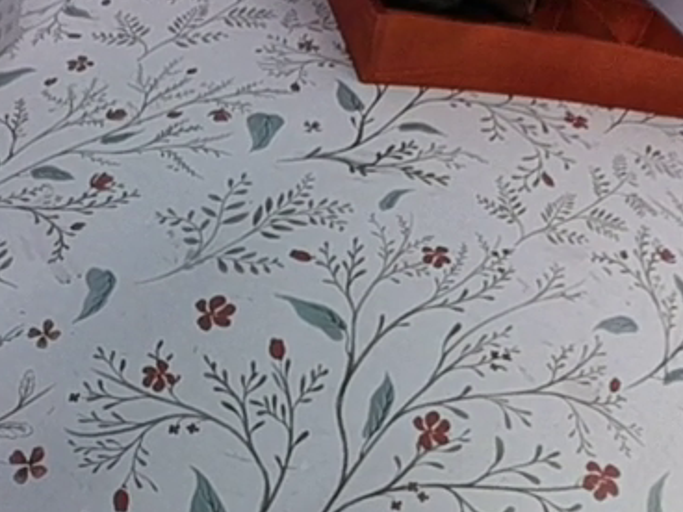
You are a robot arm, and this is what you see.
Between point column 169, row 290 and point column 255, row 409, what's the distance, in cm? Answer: 6.3cm.
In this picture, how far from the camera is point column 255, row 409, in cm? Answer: 22.2cm.
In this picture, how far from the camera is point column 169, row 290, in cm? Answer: 24.9cm.
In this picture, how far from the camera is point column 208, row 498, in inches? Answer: 7.7in.
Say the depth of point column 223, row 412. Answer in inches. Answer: 8.6in.
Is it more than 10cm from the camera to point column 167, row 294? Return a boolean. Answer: True
